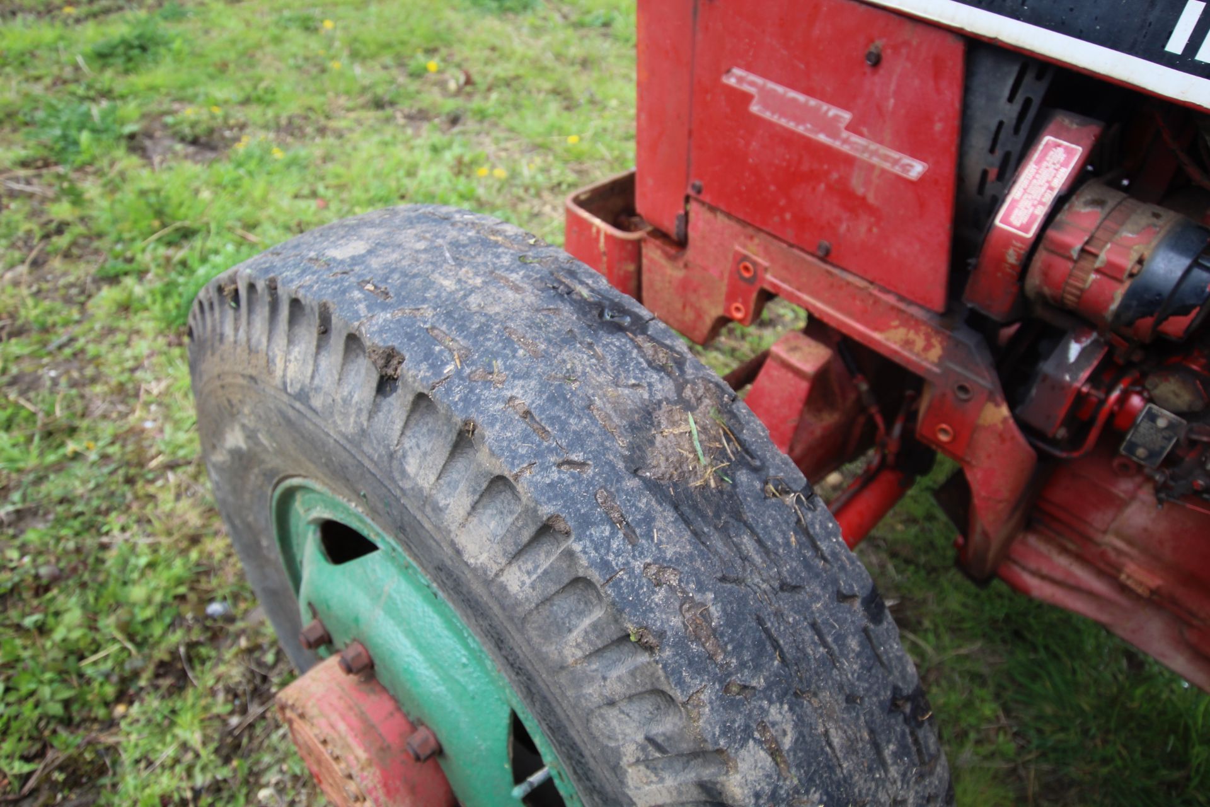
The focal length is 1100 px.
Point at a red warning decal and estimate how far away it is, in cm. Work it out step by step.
Pixel: (1038, 186)
Edge pixels: (1009, 231), (1066, 142)
Span in the image = √((1066 - 1009)² + (231 - 142)²) = 106 px
True span ≈ 11.6 cm
Depth = focal length · true span / span in the image = 1100 · 11.6 / 106 = 120.4 cm
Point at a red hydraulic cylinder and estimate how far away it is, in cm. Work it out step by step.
Pixel: (871, 504)
Edge pixels: (841, 535), (903, 472)
Span in the image = √((903 - 841)² + (535 - 472)²) = 88 px
True span ≈ 12.9 cm
Depth = focal length · true span / span in the image = 1100 · 12.9 / 88 = 161.2 cm
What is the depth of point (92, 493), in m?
2.118
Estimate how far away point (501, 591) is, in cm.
110.6
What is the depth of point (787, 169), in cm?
140.4
